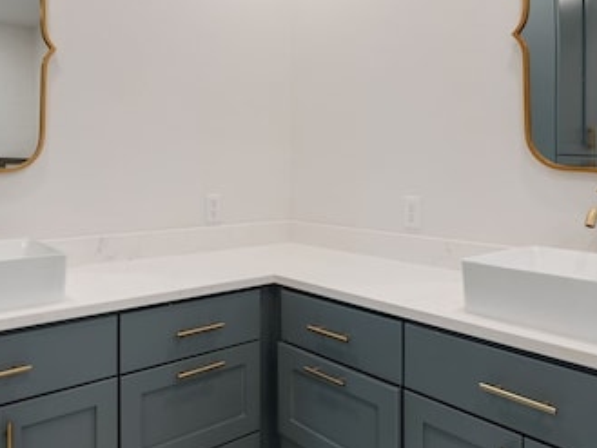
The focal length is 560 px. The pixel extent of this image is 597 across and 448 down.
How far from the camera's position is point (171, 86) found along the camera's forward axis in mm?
2300

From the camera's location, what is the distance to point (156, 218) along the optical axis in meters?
2.30

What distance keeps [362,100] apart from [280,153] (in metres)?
0.51

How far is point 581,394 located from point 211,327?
1.04m

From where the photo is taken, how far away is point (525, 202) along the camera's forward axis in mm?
1920

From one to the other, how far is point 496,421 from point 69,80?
175cm

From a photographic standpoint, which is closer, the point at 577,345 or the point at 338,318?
the point at 577,345

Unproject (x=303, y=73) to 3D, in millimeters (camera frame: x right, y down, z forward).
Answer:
(22, -724, 2645)

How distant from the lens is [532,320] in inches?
55.4

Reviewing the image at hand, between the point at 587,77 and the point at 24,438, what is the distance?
1915 mm

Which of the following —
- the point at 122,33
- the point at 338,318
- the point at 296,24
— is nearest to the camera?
the point at 338,318

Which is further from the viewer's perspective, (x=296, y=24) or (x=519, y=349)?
(x=296, y=24)

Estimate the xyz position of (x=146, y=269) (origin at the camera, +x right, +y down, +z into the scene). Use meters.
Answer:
(-0.56, 0.16, 2.05)

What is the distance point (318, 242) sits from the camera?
2.62 m

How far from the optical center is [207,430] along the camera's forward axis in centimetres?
185

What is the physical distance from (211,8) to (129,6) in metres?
0.39

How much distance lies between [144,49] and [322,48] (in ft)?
2.68

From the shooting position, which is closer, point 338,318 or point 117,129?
point 338,318

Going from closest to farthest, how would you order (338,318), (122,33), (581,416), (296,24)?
(581,416) → (338,318) → (122,33) → (296,24)

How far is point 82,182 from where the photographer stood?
208 cm

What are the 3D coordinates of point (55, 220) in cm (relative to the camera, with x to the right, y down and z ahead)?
(-89, -2, 202)

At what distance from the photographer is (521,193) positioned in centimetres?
193

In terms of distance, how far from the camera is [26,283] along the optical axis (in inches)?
59.3
